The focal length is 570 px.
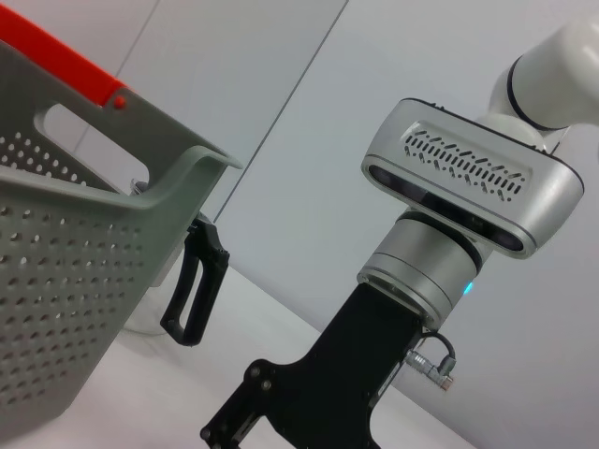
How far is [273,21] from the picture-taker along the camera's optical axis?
0.755m

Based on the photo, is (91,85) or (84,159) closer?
(91,85)

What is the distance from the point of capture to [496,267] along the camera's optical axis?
83.0cm

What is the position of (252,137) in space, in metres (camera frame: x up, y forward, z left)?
(0.139, 0.876, 0.063)

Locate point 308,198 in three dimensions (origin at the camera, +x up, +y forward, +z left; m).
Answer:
(0.047, 0.914, -0.024)

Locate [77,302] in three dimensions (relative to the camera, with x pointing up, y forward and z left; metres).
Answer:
(-0.036, 0.281, 0.106)

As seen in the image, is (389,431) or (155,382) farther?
(389,431)

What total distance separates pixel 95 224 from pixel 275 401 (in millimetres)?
139

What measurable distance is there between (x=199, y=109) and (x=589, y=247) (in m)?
0.558

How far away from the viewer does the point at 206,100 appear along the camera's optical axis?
0.722 m

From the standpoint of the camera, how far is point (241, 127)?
32.80 inches

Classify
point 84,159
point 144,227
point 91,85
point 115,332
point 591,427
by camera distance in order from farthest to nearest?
1. point 591,427
2. point 84,159
3. point 91,85
4. point 115,332
5. point 144,227

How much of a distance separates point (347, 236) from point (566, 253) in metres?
0.310

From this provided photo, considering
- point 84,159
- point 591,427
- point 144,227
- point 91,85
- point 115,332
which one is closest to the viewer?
point 144,227

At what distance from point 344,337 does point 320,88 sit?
0.643m

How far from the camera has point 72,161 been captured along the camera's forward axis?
40.7cm

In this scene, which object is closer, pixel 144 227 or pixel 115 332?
pixel 144 227

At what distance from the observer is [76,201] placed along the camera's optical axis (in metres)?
0.236

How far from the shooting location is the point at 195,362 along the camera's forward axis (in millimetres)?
536

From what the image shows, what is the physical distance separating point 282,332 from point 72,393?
18.14 inches

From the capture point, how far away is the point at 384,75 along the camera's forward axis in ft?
2.864

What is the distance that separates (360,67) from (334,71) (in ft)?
0.136

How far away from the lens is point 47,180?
8.47 inches
